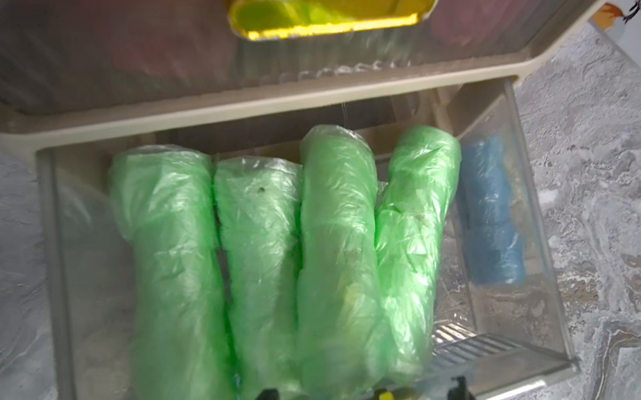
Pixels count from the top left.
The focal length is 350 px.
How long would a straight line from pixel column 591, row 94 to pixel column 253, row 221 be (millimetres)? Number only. 381
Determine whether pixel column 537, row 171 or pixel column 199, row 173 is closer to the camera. pixel column 199, row 173
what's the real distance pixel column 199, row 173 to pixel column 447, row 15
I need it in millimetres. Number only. 112
